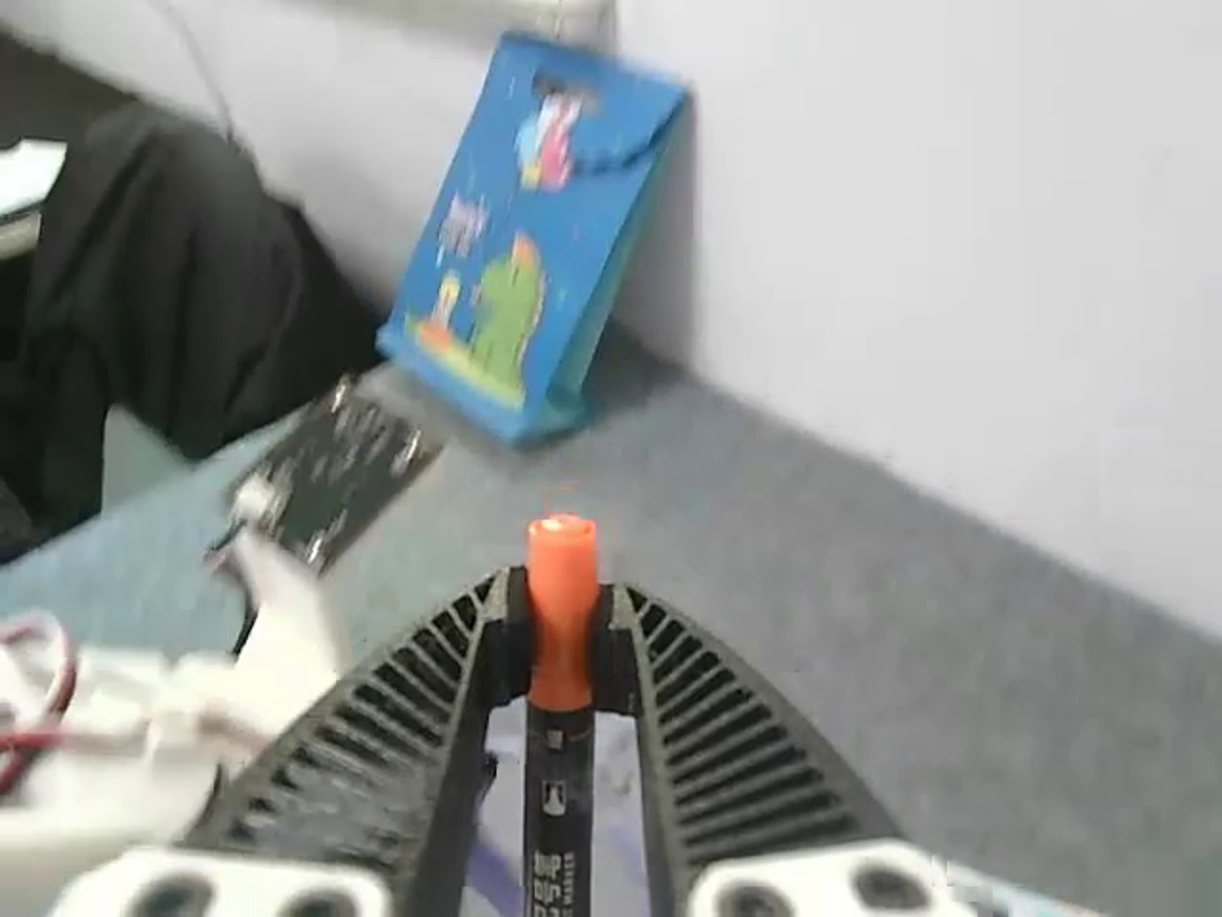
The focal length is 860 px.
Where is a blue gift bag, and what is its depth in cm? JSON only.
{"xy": [537, 249], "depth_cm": 63.9}
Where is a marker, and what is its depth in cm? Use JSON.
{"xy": [558, 572], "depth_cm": 12.0}
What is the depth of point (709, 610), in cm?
52.7
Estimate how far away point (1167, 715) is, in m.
0.456
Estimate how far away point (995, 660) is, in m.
0.489
